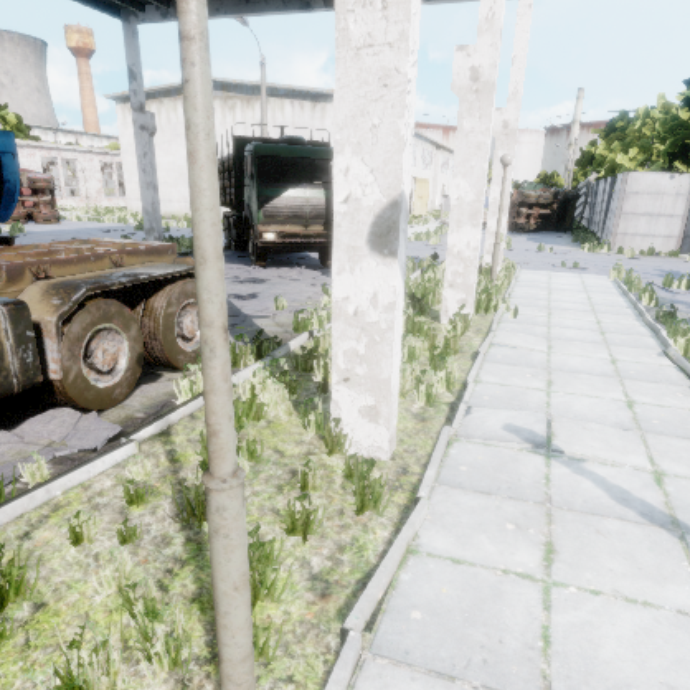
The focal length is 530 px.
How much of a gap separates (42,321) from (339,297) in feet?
9.89

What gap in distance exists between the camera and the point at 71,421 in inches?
225

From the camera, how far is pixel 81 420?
5.80m

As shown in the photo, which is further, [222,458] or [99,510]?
[99,510]

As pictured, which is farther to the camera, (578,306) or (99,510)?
(578,306)

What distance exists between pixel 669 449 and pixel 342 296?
3843mm

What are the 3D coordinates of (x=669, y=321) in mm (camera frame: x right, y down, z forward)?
(6830, -465, 10894)

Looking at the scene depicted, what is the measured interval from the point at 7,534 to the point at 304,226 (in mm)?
13433

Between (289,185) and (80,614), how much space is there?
46.8ft

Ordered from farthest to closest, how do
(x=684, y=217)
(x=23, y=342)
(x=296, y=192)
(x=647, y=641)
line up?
(x=684, y=217), (x=296, y=192), (x=23, y=342), (x=647, y=641)

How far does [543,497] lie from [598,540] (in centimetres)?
64

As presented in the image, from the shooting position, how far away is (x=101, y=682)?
2.57 metres

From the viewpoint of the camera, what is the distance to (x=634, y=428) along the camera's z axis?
19.4ft

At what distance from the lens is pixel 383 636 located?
3.00 m

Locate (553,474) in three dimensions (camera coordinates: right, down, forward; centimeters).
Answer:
(200, 125, 487)

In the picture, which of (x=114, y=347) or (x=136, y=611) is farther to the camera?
(x=114, y=347)

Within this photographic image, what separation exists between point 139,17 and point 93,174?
35.3 meters

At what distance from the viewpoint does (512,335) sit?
9668 mm

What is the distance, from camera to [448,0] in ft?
51.3

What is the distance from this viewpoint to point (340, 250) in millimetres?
4733

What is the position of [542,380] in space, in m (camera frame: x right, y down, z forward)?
(2.85, 0.54, 7.48)

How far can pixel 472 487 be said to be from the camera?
182 inches

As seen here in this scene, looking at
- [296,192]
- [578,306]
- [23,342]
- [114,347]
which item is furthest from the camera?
[296,192]
